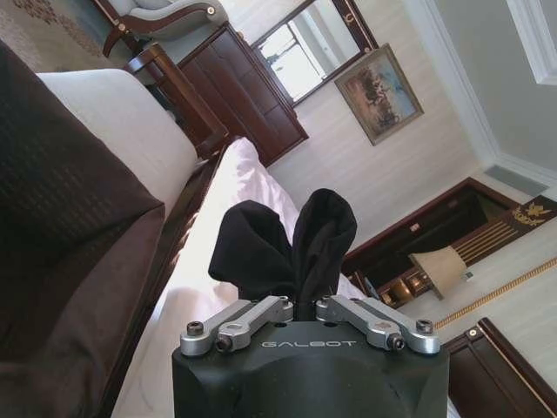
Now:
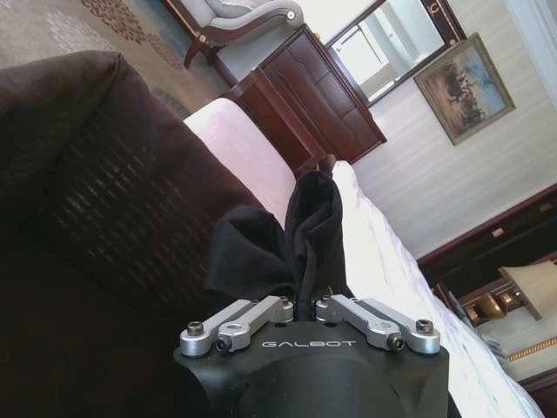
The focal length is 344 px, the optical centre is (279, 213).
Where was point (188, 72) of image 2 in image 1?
[107, 61]
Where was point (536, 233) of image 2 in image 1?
[446, 227]
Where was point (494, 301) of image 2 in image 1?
[405, 285]
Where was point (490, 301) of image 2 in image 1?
[401, 285]
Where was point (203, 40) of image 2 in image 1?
[122, 29]
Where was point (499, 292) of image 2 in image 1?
[409, 276]
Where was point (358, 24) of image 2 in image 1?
[281, 28]
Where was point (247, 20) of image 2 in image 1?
[168, 12]
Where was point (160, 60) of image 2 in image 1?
[73, 43]
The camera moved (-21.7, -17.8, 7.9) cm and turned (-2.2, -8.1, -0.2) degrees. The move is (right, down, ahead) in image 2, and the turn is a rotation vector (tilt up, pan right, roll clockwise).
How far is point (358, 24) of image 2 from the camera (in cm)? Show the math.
Same point in image 1: (281, 28)
Lens distortion: small
Corrected for the turn = (281, 28) rotated by (2.2, 8.1, 0.2) degrees = (331, 8)
Parallax in x = 331 - 358 = -27 px
Pixels from centre = 331 - 279 = 52 px
Depth = (focal length * move right - pixels from centre * move ahead) / parallax = (344 * (-21.7) - 52 * 7.9) / (-27) = (-7464.8 - 410.8) / (-27) = -7875.6 / (-27) = 291.7 cm
